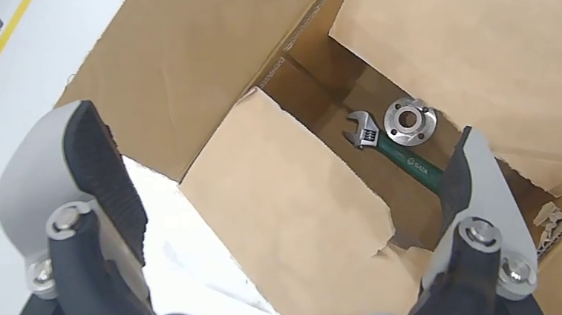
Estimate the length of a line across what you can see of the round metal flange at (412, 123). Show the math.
Physical size: about 5.4 cm
Endpoints: (387, 111), (432, 133)
Size in pixels = sqrt((432 - 387)^2 + (133 - 111)^2) = 50 px
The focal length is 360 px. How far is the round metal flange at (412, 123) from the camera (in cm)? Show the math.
Distance from the camera = focal length * physical size / size in pixels = 360 * 5.4 / 50 = 38.9 cm
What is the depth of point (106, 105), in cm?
28.9
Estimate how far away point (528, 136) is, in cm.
24.1
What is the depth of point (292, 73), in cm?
34.2
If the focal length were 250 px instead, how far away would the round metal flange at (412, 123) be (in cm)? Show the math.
Distance from the camera = focal length * physical size / size in pixels = 250 * 5.4 / 50 = 27.0 cm
